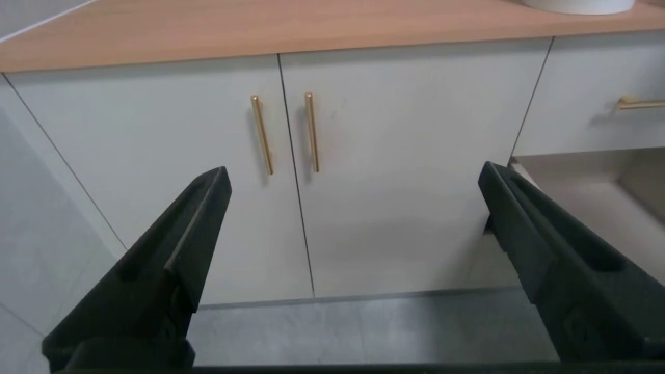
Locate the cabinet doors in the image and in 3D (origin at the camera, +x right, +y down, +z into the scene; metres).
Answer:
[291, 187], at (-0.078, -0.006, 0.646)

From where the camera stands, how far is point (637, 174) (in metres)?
0.750

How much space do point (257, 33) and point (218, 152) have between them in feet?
0.681

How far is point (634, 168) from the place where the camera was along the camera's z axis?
29.70 inches

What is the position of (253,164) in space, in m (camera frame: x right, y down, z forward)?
(-0.141, -0.047, 0.600)

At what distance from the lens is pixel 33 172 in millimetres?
551

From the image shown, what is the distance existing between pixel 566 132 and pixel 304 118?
1.567 ft

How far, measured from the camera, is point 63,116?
51.0 cm

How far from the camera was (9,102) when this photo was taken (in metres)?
0.490

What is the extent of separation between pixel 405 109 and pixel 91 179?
56.2 cm

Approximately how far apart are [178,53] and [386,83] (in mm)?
300

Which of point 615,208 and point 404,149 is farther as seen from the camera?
point 615,208

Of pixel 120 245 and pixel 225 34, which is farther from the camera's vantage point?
pixel 120 245

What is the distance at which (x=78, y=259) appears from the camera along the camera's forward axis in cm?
64.4

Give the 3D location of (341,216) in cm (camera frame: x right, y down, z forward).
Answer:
(2.0, 5.4, 71.0)

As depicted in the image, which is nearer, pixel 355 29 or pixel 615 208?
pixel 355 29

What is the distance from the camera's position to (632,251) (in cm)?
67.7

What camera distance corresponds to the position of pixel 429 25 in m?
0.484
